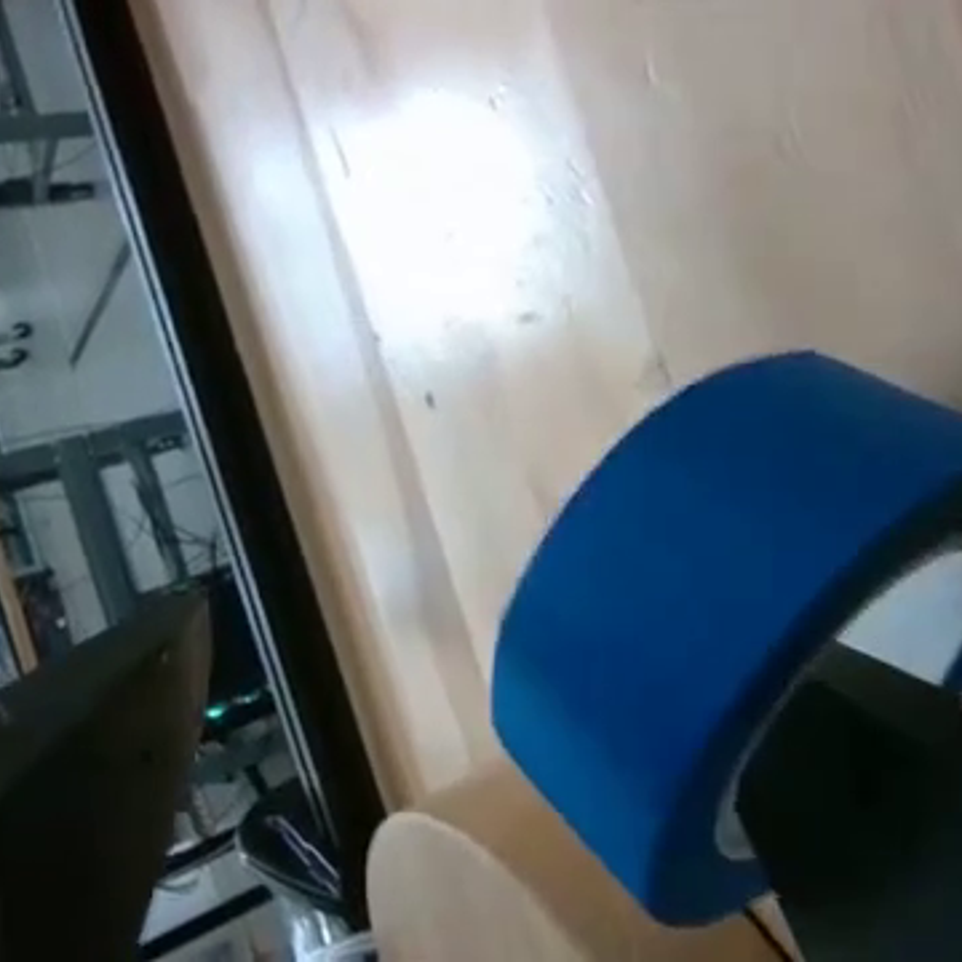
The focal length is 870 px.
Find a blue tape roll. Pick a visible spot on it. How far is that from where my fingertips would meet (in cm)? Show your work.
Where the fingertips would meet: pixel (473, 640), depth ~ 11.0 cm
Blue tape roll: pixel (805, 498), depth ~ 7.5 cm
Forward = object depth - fingertip depth = 7.5 - 11.0 = -3.5 cm
Right of the fingertips ~ 2.6 cm
Down from the fingertips ~ -1.8 cm
Distance = sqrt(forward**2 + right**2 + down**2) = sqrt((-3.5)**2 + 2.6**2 + (-1.8)**2) = 4.7 cm
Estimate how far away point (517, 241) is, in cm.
16.3
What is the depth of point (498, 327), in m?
0.17
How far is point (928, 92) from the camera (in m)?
0.10
